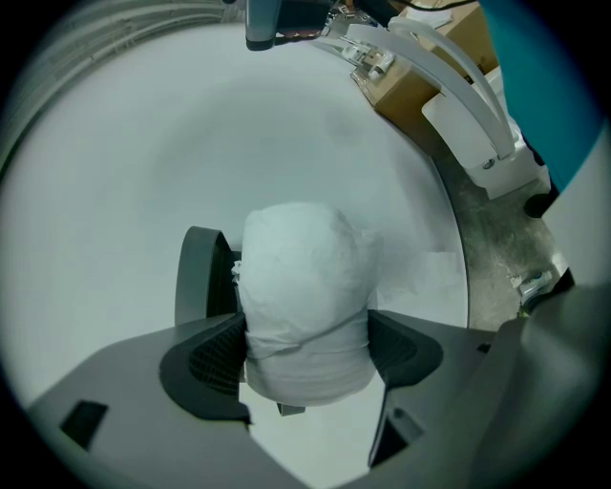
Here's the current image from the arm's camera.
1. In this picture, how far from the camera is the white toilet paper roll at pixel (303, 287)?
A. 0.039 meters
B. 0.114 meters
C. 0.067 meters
C
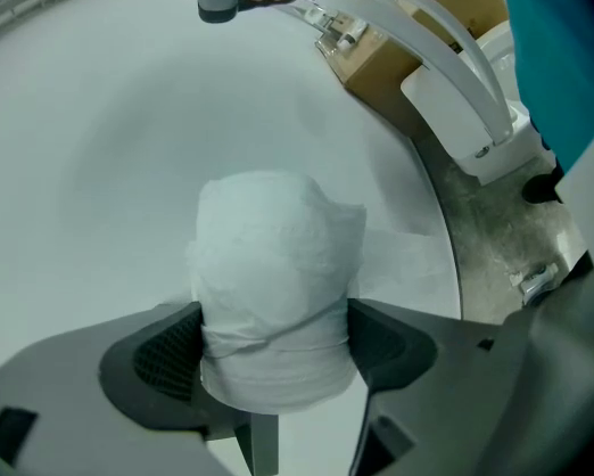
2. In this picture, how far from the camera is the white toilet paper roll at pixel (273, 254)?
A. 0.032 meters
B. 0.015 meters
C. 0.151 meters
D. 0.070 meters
D
